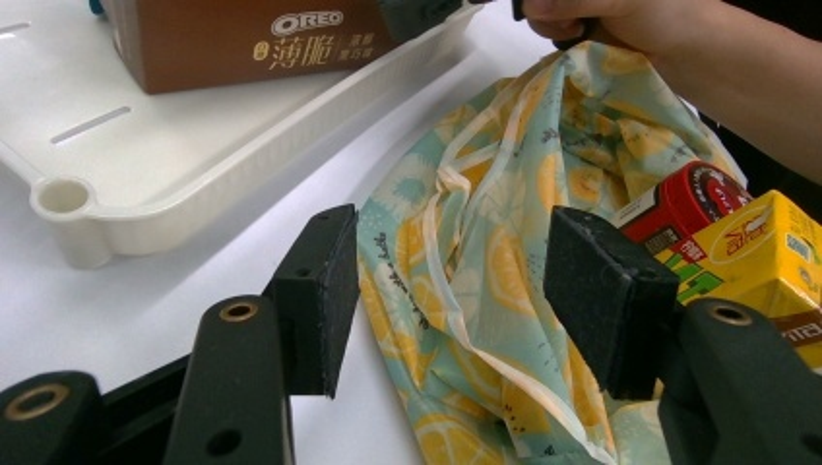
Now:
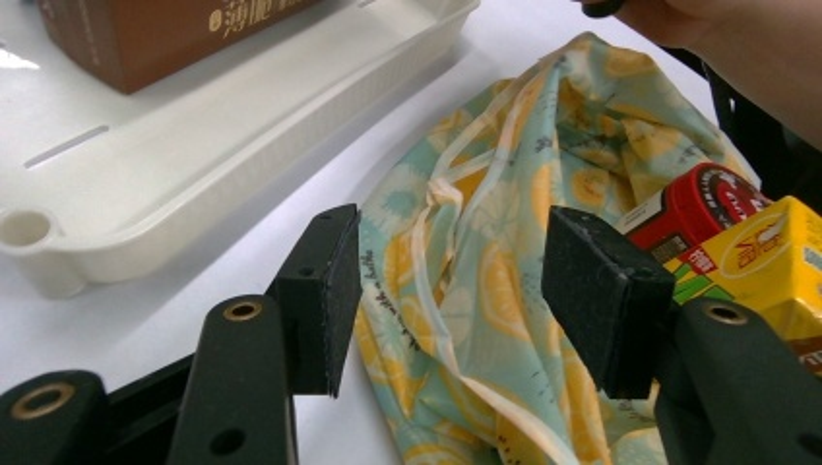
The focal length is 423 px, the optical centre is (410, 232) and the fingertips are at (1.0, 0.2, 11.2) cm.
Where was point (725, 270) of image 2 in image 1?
[715, 257]
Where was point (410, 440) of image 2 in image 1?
[420, 410]
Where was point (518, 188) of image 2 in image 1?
[523, 177]
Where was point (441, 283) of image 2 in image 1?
[447, 267]
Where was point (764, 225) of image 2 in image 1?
[751, 217]
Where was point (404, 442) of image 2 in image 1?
[414, 412]
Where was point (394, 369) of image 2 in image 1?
[406, 343]
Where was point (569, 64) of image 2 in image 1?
[572, 62]
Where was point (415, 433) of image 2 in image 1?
[425, 403]
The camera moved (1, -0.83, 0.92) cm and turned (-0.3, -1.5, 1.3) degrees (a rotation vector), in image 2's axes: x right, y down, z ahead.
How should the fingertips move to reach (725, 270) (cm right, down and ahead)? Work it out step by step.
In image 1: (715, 257)
Lens distortion: small
Corrected for the turn = (715, 257) rotated by (0.3, 1.5, -1.3) degrees = (733, 248)
Shift in y = 248 - 270 = -22 px
Pixels from centre = 248 - 232 = 16 px
Depth = (focal length * move down - pixels from centre * move ahead) / shift = (423 * (-0.83) - 16 * 0.92) / (-22) = (-351.09 - 14.72) / (-22) = -365.81 / (-22) = 16.6 cm
Right of the camera = (x - centre x) * depth / focal length = (725 - 410) * 16.6 / 423 = 12.4 cm
Down from the camera = (y - centre y) * depth / focal length = (270 - 232) * 16.6 / 423 = 1.5 cm
From the fingertips = (right, down, depth) - fingertips = (12.4, 1.5, 16.6) - (1.0, 0.2, 11.2) = (11.4, 1.3, 5.4) cm
Would closing now pinch that exact spot? no
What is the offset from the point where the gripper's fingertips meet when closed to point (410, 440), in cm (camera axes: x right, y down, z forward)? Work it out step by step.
In image 1: (420, 410)
Lens distortion: small
Corrected for the turn = (420, 410) rotated by (0.3, 1.5, -1.3) degrees = (435, 407)
Shift in y = 407 - 440 = -33 px
Pixels from centre = 407 - 232 = 175 px
Depth = (focal length * move down - pixels from centre * move ahead) / shift = (423 * (-0.83) - 175 * 0.92) / (-33) = (-351.09 - 161) / (-33) = -512.09 / (-33) = 15.5 cm
Right of the camera = (x - centre x) * depth / focal length = (410 - 410) * 15.5 / 423 = 0.0 cm
Down from the camera = (y - centre y) * depth / focal length = (440 - 232) * 15.5 / 423 = 7.6 cm
From the fingertips = (right, down, depth) - fingertips = (0.0, 7.6, 15.5) - (1.0, 0.2, 11.2) = (-1.0, 7.4, 4.3) cm
Would closing now pinch that exact spot? no
